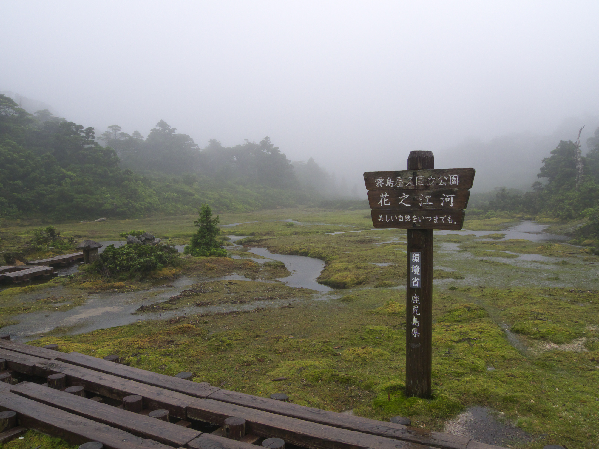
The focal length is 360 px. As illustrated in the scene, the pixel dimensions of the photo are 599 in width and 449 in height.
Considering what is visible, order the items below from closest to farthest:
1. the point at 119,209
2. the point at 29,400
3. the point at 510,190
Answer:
the point at 29,400, the point at 119,209, the point at 510,190

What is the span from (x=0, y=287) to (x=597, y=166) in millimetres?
58802

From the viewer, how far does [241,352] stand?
7.07 metres

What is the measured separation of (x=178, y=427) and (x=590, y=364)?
6659 mm

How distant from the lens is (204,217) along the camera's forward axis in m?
19.7

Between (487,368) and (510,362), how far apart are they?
0.52 meters

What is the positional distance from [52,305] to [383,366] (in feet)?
33.6

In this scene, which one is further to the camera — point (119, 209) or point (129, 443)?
point (119, 209)

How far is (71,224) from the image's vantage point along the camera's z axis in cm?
3780

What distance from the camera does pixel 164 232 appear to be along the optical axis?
108ft

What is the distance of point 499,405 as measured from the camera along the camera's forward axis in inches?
189

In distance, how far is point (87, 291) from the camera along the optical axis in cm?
1302

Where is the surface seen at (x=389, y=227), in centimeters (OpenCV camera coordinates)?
(122, 4, 484)

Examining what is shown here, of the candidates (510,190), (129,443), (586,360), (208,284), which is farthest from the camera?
(510,190)

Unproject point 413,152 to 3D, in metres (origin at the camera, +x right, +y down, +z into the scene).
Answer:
(1.47, -0.92, 4.60)

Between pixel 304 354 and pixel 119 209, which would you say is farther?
pixel 119 209

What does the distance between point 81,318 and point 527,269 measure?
16.7 m

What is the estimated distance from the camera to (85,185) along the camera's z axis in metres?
43.2

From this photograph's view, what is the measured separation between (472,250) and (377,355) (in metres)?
17.1

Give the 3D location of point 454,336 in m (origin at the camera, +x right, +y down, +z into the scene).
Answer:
(3.34, 2.40, 7.67)

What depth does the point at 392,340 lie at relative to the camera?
771cm

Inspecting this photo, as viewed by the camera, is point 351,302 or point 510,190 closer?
point 351,302

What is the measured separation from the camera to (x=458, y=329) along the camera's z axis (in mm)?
8078
